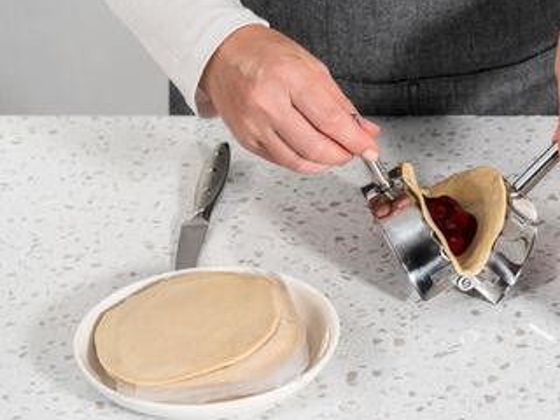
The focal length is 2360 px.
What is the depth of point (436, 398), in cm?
178.7
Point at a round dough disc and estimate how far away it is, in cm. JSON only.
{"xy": [188, 326], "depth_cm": 179.2}
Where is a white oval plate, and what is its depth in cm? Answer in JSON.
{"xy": [217, 410], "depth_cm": 174.9}
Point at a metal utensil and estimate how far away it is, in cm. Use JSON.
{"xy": [433, 254], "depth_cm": 187.3}
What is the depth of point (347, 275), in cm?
194.7
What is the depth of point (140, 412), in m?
1.769
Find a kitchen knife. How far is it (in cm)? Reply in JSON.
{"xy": [202, 207], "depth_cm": 202.1}
